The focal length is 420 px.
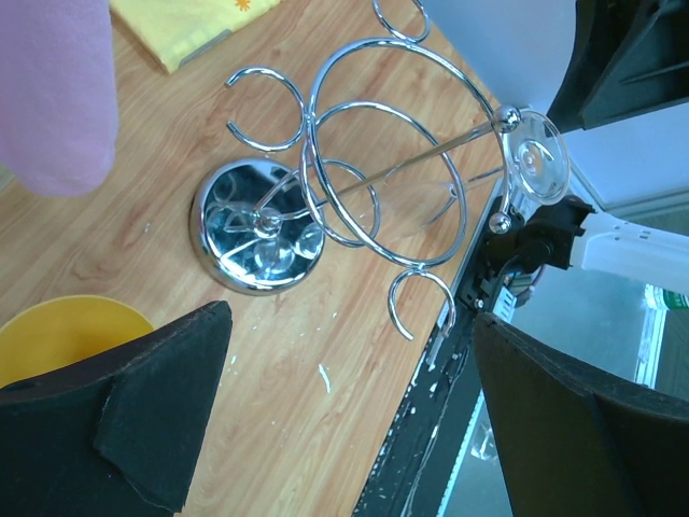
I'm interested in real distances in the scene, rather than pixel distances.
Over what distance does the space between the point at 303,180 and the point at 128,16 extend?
10.56 inches

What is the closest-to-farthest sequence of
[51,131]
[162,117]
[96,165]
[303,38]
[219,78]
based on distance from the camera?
[51,131], [96,165], [162,117], [219,78], [303,38]

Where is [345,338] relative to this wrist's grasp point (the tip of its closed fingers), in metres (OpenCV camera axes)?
(-0.006, 0.071, 0.346)

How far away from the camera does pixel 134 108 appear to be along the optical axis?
40.3 cm

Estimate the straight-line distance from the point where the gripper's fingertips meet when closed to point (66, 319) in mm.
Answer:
184

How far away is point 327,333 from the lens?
484 mm

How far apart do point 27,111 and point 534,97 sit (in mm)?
778

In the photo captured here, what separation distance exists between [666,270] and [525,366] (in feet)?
1.539

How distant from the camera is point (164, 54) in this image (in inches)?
15.97

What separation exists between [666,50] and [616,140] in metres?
0.535

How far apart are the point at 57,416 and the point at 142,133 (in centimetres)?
40.3

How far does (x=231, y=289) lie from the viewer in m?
0.429

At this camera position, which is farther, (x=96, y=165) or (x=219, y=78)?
(x=219, y=78)

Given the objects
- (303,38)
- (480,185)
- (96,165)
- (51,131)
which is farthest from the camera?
(480,185)

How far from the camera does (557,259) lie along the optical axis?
0.536 meters

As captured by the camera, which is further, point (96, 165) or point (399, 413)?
point (399, 413)

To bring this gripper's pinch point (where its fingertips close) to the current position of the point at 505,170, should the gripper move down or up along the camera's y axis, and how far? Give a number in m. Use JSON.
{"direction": "up", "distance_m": 0.081}

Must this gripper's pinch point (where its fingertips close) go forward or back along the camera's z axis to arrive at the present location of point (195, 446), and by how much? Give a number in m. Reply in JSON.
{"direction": "back", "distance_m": 0.028}

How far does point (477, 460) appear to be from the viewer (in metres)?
0.580

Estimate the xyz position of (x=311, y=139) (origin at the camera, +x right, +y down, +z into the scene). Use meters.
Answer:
(-0.021, -0.065, 0.223)

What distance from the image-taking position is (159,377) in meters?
0.098

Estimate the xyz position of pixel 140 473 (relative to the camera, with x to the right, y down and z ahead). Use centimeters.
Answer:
(-4.5, 4.5, 8.9)

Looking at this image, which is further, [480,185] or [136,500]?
[480,185]

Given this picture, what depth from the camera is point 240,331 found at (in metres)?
0.430

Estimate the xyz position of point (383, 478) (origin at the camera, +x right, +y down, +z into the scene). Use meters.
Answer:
(0.039, 0.258, 0.498)

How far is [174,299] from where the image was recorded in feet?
1.313
